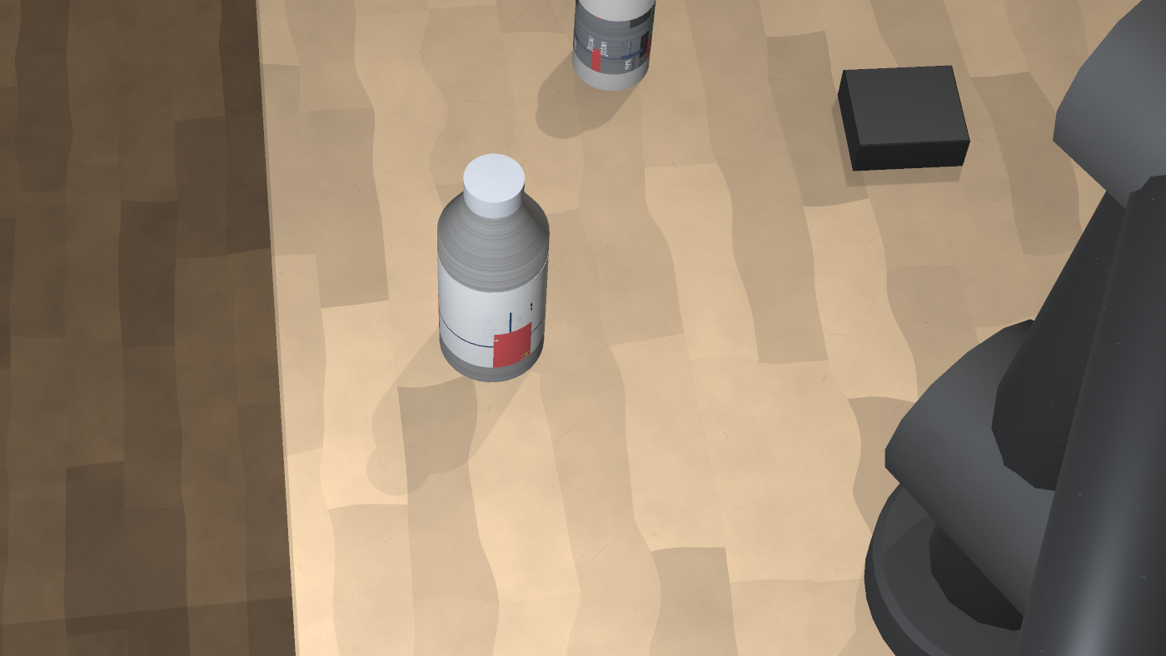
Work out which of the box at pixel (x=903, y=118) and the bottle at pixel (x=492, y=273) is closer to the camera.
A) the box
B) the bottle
B
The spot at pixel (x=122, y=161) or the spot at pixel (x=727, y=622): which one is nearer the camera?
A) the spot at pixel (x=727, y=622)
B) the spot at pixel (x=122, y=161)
A
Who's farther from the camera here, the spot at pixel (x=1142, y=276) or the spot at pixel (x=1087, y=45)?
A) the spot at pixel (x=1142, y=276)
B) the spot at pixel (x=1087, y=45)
B
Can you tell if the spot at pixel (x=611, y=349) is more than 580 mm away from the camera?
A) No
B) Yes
B
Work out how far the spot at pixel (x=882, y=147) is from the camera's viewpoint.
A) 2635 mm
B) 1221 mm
B
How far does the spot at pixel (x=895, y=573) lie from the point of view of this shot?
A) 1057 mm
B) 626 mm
A
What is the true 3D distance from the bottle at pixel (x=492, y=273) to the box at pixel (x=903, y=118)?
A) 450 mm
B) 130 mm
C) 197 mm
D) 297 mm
D
